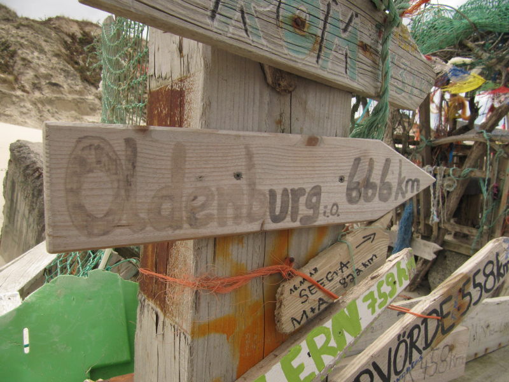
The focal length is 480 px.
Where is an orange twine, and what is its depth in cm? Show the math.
Location: (251, 275)
Edges: (139, 270), (439, 318)
Size in the image = sqrt((439 - 139)^2 + (318 - 270)^2) = 304 px
Actual size: about 48.5 cm
Depth = focal length * actual size / size in the image = 480 * 48.5 / 304 = 76.6 cm
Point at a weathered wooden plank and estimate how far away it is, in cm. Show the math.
Location: (210, 183)
Edges: (44, 186), (432, 179)
Size in the image = sqrt((432 - 44)^2 + (186 - 179)^2) = 388 px
Actual size: about 55.4 cm
Depth = focal length * actual size / size in the image = 480 * 55.4 / 388 = 68.5 cm
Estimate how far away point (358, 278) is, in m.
0.898
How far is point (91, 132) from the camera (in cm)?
63.1
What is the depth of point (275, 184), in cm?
74.3
